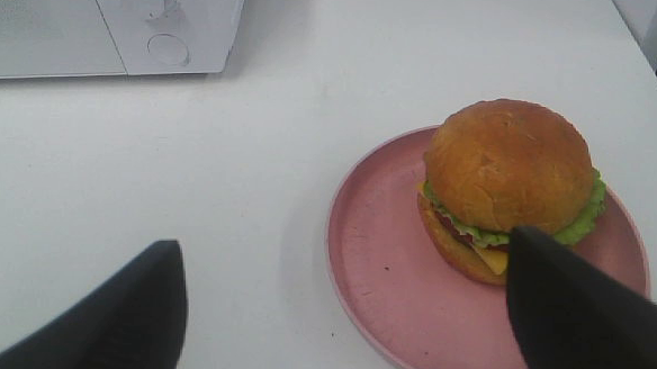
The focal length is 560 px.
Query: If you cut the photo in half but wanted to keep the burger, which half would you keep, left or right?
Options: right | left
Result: right
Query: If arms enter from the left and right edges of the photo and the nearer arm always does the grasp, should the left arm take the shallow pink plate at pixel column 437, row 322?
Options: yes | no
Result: no
